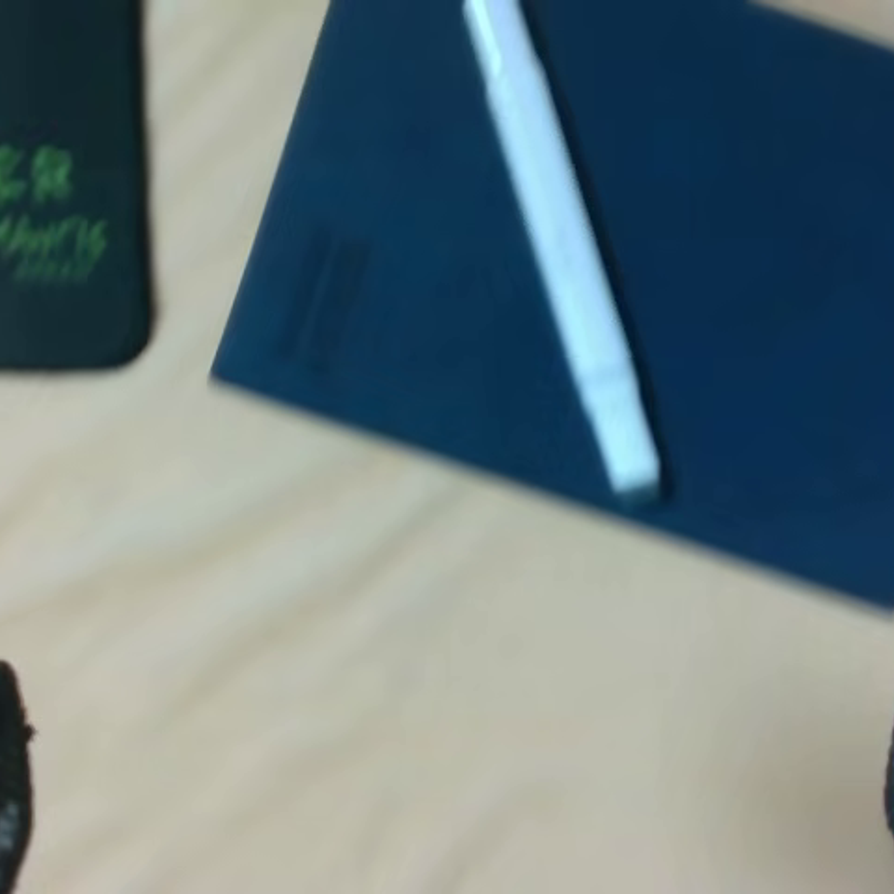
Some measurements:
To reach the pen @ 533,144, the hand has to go right.
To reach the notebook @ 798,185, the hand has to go right.
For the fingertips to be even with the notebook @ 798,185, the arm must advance 23.4 centimetres.
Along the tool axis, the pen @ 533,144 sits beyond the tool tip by 23.6 centimetres.
